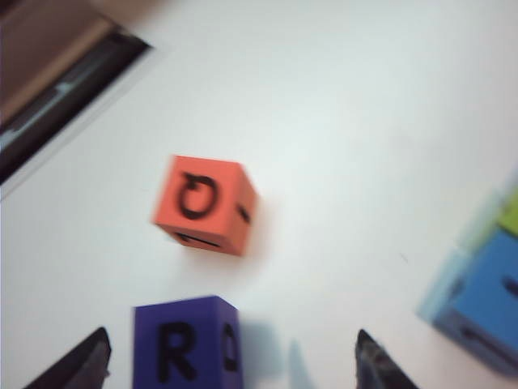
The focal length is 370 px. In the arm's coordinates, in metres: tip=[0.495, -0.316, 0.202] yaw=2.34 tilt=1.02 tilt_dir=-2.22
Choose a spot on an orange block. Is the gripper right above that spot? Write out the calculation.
Orange block: pixel (207, 205)
Going straight down, the gripper lands at: (310, 376)
Gap right in the image ≈ -0.055 m
Gap up in the image ≈ 0.095 m
Image right, in the arm's axes = (cos(yaw), sin(yaw)) = (cos(2.34), sin(2.34)) = (-0.696, 0.718)
Image up, in the arm's axes = (-sin(yaw), cos(yaw)) = (-0.718, -0.696)
Move = gap right × image right + gap up × image up = -0.055 × (-0.696, 0.718) + 0.095 × (-0.718, -0.696) = (-0.030, -0.106) m
Goal = tip + move = (0.495, -0.316) + (-0.030, -0.106) = (0.465, -0.422) m
Distance to move = √((-0.030)² + (-0.106)²) = 0.110 m
Lined up (within 0.02 m)? 0.110 ≥ 0.02, so no
